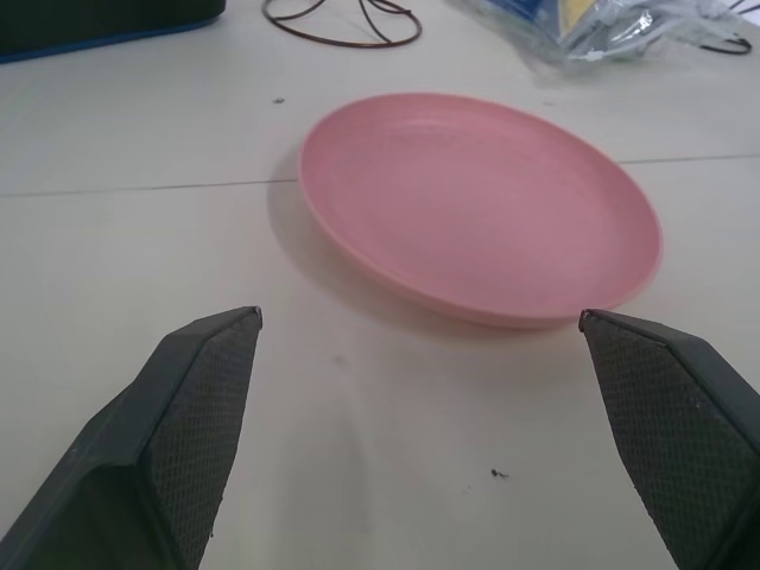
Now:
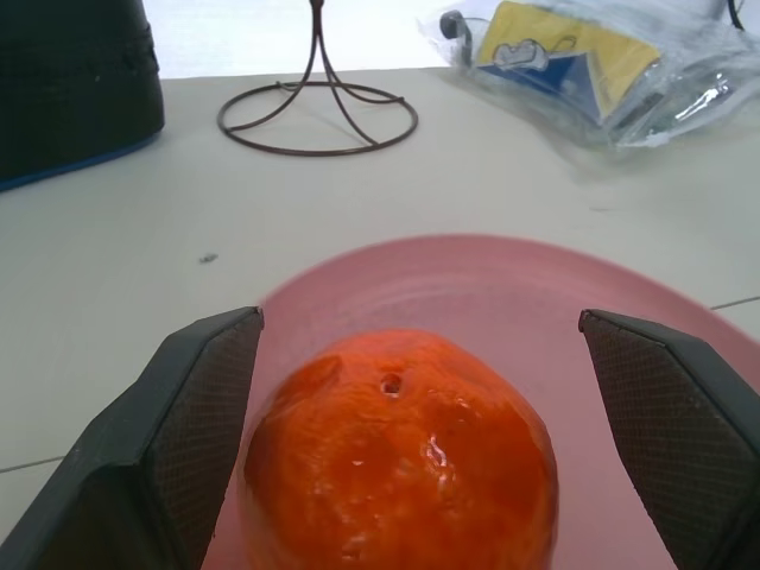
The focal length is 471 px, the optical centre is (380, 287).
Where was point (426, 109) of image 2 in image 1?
[430, 23]
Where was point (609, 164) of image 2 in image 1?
[563, 77]
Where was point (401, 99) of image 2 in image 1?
[409, 11]
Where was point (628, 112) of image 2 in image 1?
[580, 35]
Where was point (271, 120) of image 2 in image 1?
[307, 15]
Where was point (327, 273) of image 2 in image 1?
[365, 104]
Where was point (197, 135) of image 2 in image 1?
[249, 21]
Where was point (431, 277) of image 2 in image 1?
[428, 120]
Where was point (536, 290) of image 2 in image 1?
[494, 136]
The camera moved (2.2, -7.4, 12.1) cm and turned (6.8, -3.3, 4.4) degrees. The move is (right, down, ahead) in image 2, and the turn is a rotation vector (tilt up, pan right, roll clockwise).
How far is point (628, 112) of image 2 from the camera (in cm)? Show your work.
Same point in image 1: (580, 35)
Lens distortion: small
With the camera's turn undone = (580, 35) rotated by (-6.8, 3.3, -4.4) degrees = (583, 83)
Disparity in x = 583 − 628 = -45 px
Pixels from centre = 583 − 380 = 203 px
Depth = (focal length × move right − pixels from centre × move ahead) ÷ disparity = (471 × 2.2 − 203 × 12.1) ÷ (-45) = (1036.2 − 2456.3) ÷ (-45) = -1420.1 ÷ (-45) = 31.6 cm
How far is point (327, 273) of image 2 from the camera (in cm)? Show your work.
Same point in image 1: (365, 104)
Lens distortion: small
With the camera's turn undone = (365, 104) rotated by (-6.8, 3.3, -4.4) degrees = (381, 166)
Disparity in y = 166 − 273 = -107 px
Pixels from centre = 166 − 287 = -121 px
Depth = (focal length × move down − pixels from centre × move ahead) ÷ disparity = (471 × (-7.4) − (-121) × 12.1) ÷ (-107) = (-3485.4 − (-1464.1)) ÷ (-107) = -2021.3 ÷ (-107) = 18.9 cm
